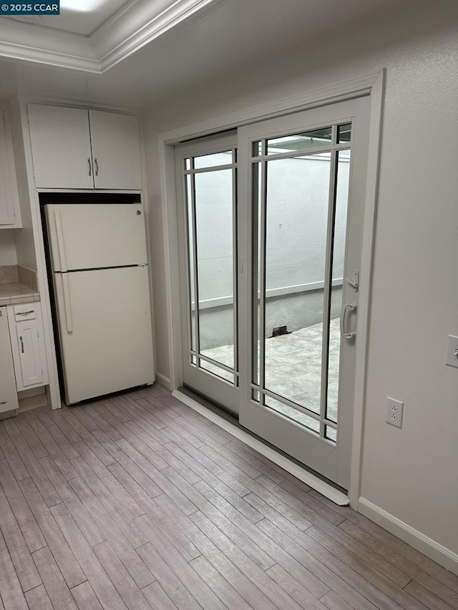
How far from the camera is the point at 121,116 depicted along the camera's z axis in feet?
11.2

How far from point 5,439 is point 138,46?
8.81 feet

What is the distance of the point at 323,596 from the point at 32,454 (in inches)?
79.5

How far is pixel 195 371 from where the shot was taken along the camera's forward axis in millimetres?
3615

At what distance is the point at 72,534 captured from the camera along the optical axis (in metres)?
2.14

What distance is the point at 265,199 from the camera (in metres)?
2.60

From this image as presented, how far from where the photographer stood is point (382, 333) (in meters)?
2.00

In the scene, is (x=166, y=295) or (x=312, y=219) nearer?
(x=312, y=219)

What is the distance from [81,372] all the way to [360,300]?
2341 mm

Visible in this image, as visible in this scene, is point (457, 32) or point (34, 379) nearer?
point (457, 32)

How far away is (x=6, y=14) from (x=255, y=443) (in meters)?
2.81

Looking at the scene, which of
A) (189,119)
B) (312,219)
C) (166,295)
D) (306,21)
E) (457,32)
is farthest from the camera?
(166,295)

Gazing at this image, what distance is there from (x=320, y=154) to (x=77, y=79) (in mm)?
1657

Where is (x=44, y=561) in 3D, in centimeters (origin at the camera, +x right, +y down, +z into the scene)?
(-86, 120, 198)

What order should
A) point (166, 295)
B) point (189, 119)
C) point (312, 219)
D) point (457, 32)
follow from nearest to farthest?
point (457, 32), point (312, 219), point (189, 119), point (166, 295)

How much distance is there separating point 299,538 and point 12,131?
3421 mm

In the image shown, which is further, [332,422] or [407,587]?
[332,422]

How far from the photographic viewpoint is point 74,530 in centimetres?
216

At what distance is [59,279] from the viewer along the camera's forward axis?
3219 mm

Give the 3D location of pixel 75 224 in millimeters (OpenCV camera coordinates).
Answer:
(-1158, -605, 3209)

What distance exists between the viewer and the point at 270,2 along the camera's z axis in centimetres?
172

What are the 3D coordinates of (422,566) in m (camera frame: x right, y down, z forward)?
(0.86, 1.17, 1.90)

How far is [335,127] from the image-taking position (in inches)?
82.7
